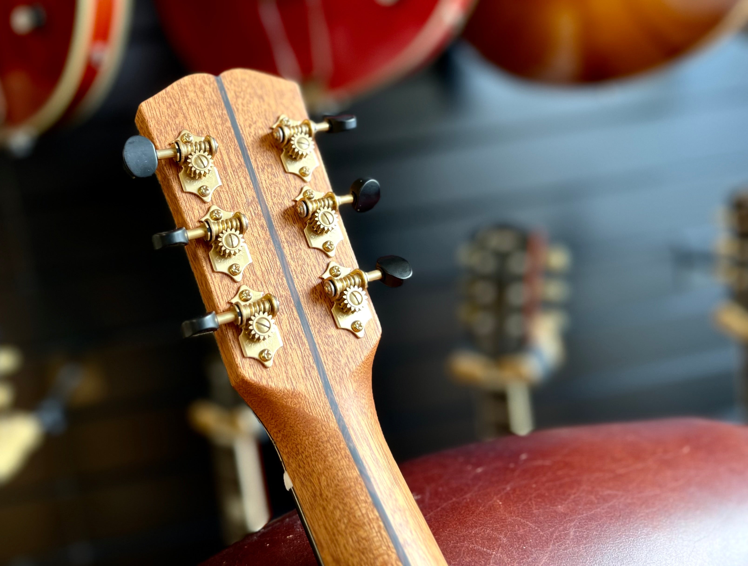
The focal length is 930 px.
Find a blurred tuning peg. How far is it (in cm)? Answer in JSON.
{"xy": [220, 238], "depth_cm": 44.2}
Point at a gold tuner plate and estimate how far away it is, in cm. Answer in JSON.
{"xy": [257, 324], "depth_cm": 43.6}
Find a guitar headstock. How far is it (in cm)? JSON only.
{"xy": [264, 232], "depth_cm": 45.9}
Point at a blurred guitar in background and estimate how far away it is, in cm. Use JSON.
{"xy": [509, 324], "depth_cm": 99.7}
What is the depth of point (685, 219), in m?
1.352
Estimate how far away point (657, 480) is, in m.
0.470
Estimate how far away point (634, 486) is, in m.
0.465
